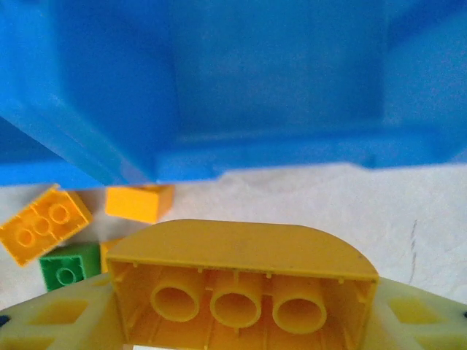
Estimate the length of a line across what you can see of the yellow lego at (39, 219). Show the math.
Physical size ≈ 3.1 cm
Edges: (29, 205), (58, 243)
Size in the image = √((58 - 29)² + (243 - 205)²) = 48 px
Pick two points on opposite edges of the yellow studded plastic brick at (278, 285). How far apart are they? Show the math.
Physical size ≈ 6.0 cm
Edges: (113, 285), (376, 285)
Size in the image = 376 - 113 = 263 px
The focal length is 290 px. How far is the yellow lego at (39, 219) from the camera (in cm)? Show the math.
Depth = focal length × physical size / size in the image = 290 × 3.1 / 48 = 18.7 cm
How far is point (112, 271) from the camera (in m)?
0.067
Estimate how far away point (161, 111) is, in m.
0.153
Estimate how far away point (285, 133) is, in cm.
17.5
